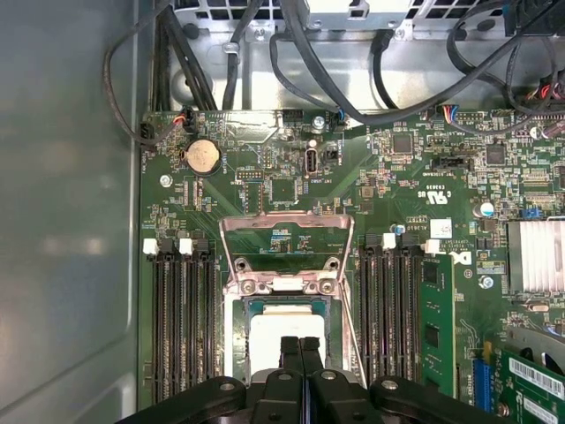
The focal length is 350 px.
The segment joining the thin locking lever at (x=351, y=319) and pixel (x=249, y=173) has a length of 107 mm.
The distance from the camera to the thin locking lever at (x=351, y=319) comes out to 209 mm.
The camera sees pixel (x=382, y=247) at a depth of 200 mm.
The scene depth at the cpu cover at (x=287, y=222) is 214 mm.
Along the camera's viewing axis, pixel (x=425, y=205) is 214 mm out.
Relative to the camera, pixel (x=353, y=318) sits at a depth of 209 mm.
